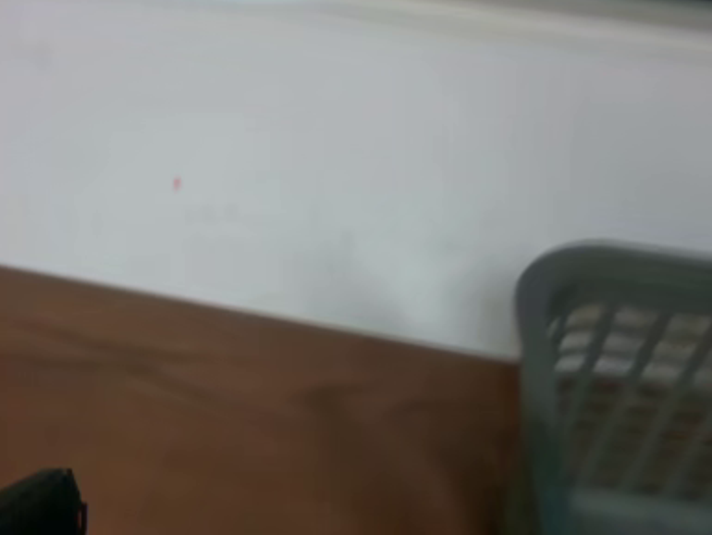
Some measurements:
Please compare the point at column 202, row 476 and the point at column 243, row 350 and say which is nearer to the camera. point at column 202, row 476
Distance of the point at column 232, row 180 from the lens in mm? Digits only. 587
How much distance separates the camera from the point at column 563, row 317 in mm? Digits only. 386
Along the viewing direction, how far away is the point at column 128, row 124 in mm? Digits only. 569
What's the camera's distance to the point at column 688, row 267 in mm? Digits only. 388
